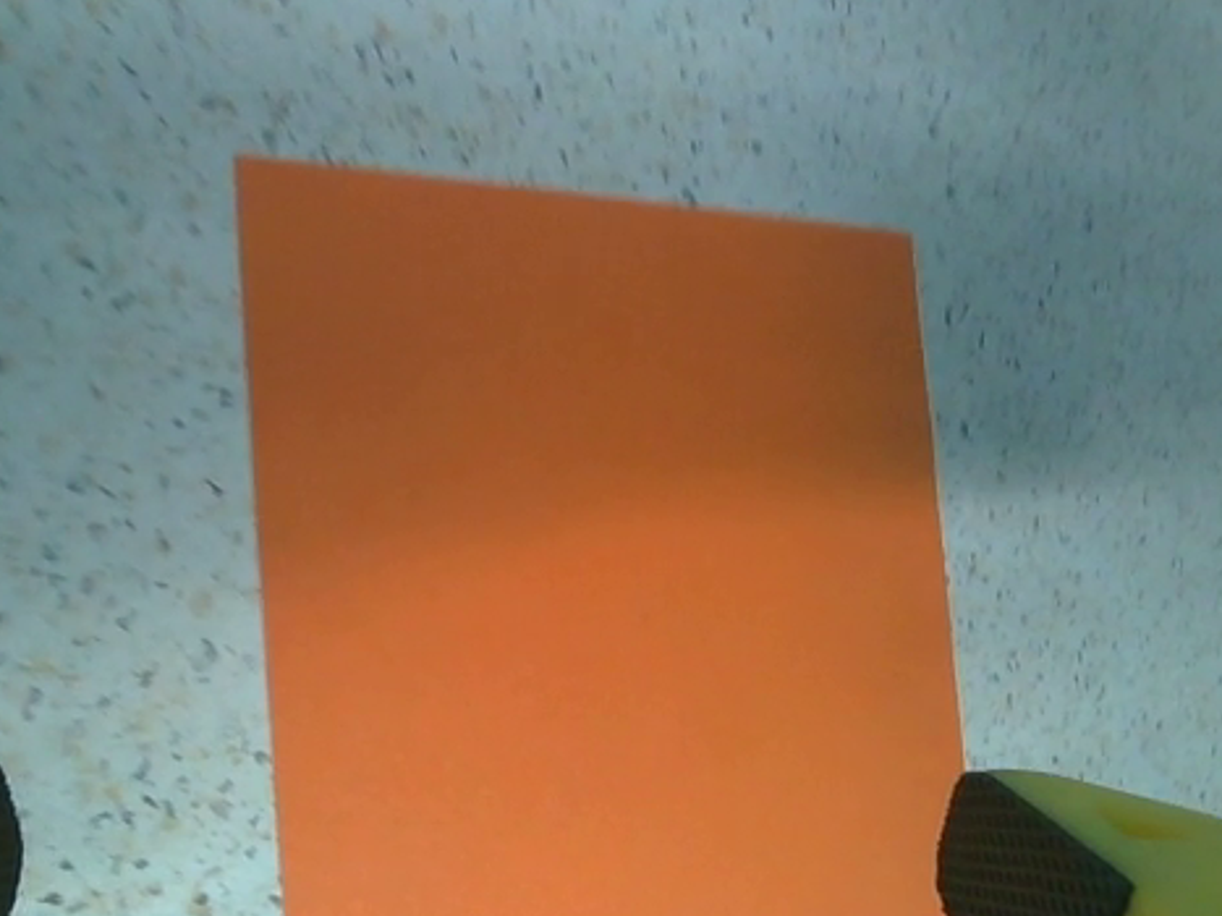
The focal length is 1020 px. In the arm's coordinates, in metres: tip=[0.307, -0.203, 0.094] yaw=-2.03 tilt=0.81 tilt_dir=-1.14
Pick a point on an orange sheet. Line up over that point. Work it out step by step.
Orange sheet: at (611, 637)
Where the gripper would land: (190, 706)
Error right in the image ≈ 0.087 m
Error up in the image ≈ 0.009 m
Image right, in the arm's axes = (cos(yaw), sin(yaw)) = (cos(-2.03), sin(-2.03)) = (-0.443, -0.896)
Image up, in the arm's axes = (-sin(yaw), cos(yaw)) = (0.896, -0.443)
Move = error right × image right + error up × image up = 0.087 × (-0.443, -0.896) + 0.009 × (0.896, -0.443) = (-0.030, -0.082) m
New position = tip + move = (0.307, -0.203) + (-0.030, -0.082) = (0.277, -0.285) m
Distance to move = √((-0.030)² + (-0.082)²) = 0.087 m
Lined up to begin with (within 0.02 m)? 0.087 ≥ 0.02, so no
